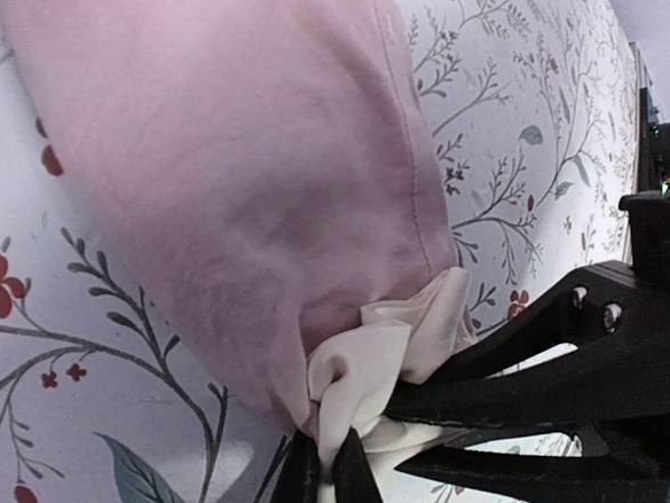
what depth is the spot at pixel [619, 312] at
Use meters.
0.085 m.
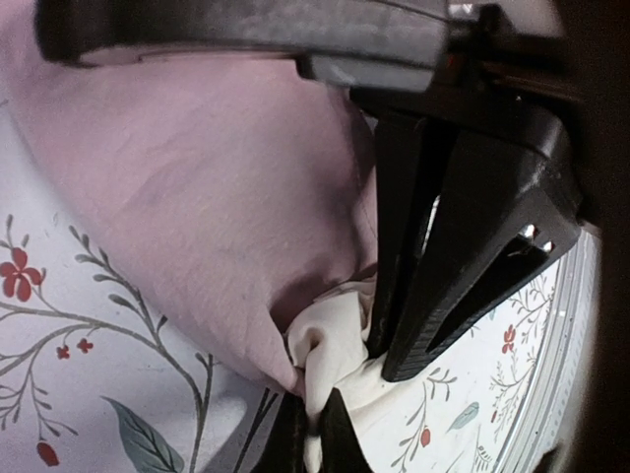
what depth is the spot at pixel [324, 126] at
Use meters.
0.101 m.
